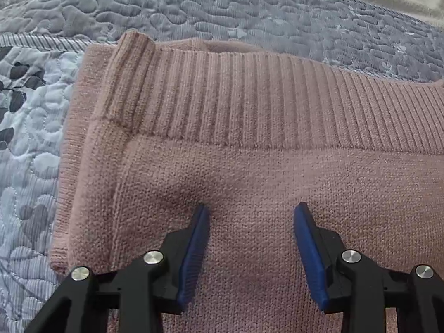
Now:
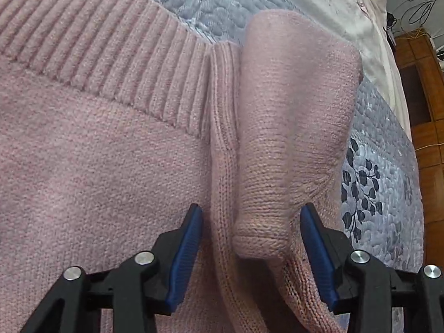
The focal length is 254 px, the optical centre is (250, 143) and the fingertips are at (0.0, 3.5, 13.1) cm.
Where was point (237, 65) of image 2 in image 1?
[390, 83]
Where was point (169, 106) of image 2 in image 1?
[365, 136]
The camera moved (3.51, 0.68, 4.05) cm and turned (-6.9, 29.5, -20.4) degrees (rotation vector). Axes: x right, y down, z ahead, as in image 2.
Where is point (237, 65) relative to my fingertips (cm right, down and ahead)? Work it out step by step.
Same point in image 1: (390, 83)
Lens distortion: too large to triangulate
Depth by eye ≈ 15.8 cm
Right of the camera ≈ -0.9 cm
Down from the camera ≈ -5.1 cm
From the fingertips = (right, down, depth) − fingertips = (-0.9, -5.1, 15.8) − (0.0, 3.5, 13.1) = (-0.9, -8.6, 2.7) cm
Would the fingertips close on that exact spot? no
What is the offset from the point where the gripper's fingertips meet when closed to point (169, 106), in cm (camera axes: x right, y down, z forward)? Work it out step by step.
Same point in image 1: (365, 136)
Lens distortion: too large to triangulate
Depth by eye ≈ 13.5 cm
Right of the camera ≈ -4.5 cm
Down from the camera ≈ -2.1 cm
From the fingertips = (right, down, depth) − fingertips = (-4.5, -2.1, 13.5) − (0.0, 3.5, 13.1) = (-4.5, -5.6, 0.4) cm
Would the fingertips close on that exact spot? no
